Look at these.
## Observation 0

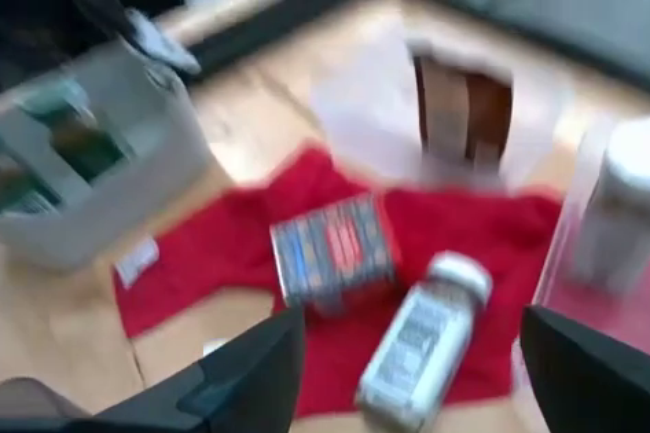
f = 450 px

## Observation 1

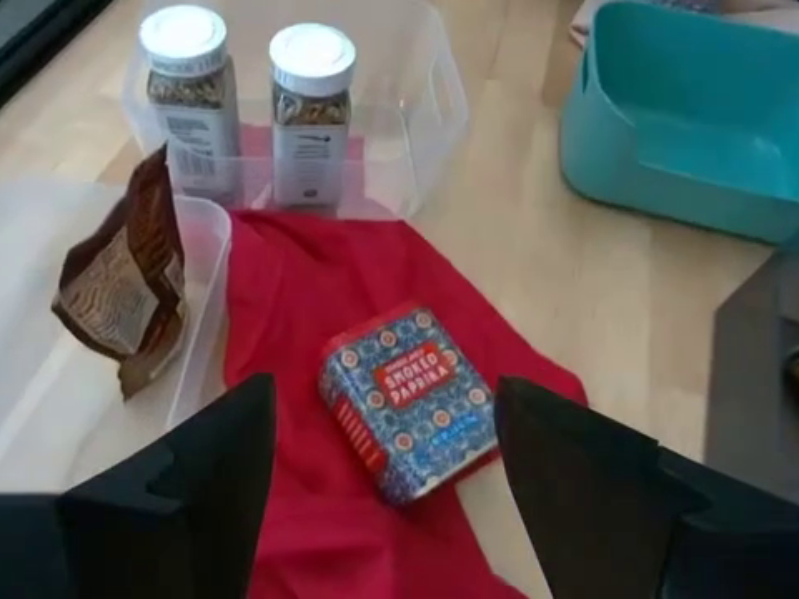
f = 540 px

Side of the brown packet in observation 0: right.
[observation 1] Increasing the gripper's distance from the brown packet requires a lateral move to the right.
